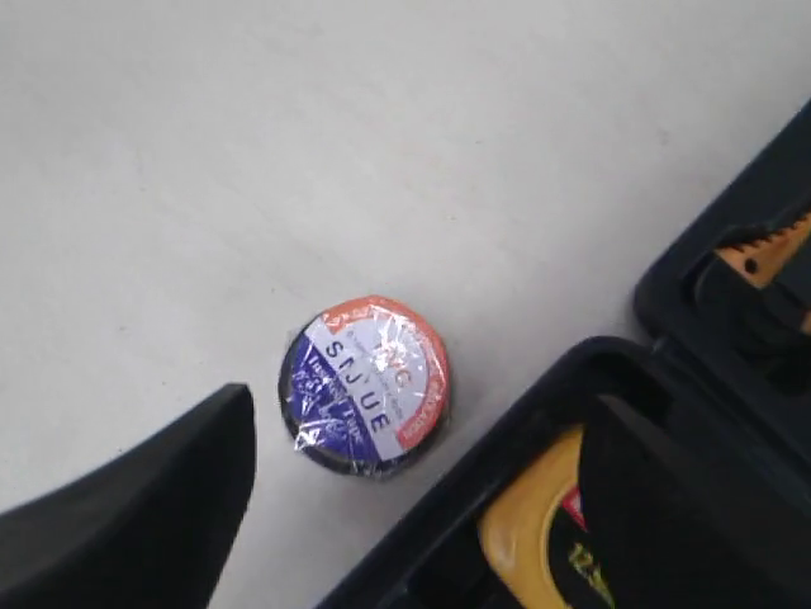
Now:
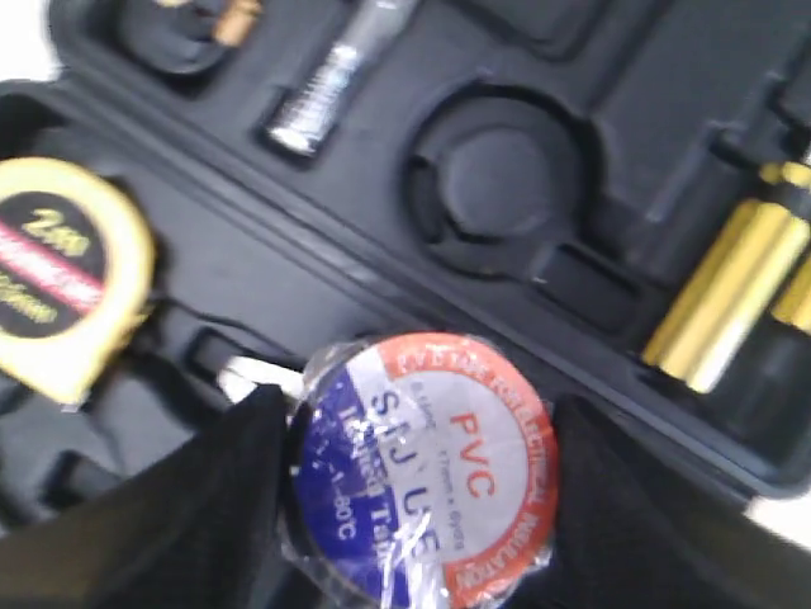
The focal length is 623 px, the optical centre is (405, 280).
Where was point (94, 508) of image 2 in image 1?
on the gripper
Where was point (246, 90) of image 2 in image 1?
out of view
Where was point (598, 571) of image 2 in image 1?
on the gripper
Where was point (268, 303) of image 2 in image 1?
out of view
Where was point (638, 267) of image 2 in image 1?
out of view
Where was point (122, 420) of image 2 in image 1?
out of view
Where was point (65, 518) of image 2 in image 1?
on the gripper
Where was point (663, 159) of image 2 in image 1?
out of view
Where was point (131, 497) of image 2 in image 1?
on the gripper
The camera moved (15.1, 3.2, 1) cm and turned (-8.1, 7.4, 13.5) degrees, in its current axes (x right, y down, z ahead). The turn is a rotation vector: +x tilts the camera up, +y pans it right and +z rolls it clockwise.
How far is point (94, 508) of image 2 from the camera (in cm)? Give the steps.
In image 1: it moves with the camera, so can't triangulate
Depth ≈ 7.3 cm
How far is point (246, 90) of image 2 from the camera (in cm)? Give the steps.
In image 1: out of view, so can't triangulate
Depth ≈ 18.0 cm
